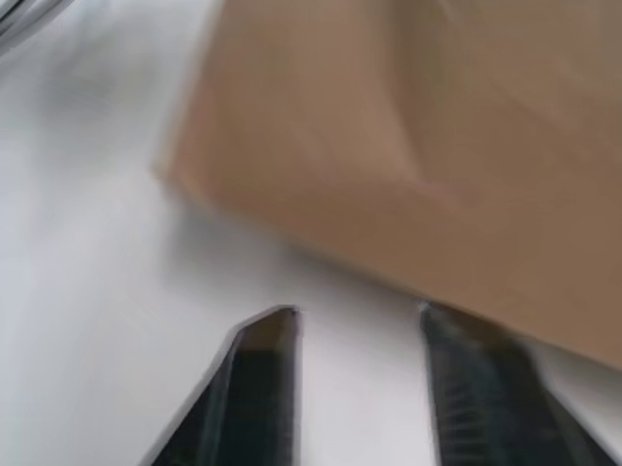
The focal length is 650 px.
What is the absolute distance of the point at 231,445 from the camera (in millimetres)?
64

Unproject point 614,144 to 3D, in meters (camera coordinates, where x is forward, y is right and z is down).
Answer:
(0.152, 0.071, -0.021)

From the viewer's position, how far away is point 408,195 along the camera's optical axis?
17.1 cm

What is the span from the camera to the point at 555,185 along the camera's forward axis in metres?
0.160

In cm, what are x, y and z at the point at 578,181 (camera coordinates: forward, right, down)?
(15.8, 6.5, -1.2)

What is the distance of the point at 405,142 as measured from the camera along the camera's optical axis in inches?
6.70

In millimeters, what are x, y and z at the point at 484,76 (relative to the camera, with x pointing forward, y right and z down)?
(155, 41, -37)

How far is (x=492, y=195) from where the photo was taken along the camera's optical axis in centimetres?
16.4

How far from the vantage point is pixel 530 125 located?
0.511 ft

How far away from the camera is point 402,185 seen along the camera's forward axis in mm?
173

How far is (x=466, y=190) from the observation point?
0.165 metres

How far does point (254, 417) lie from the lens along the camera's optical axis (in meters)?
0.068
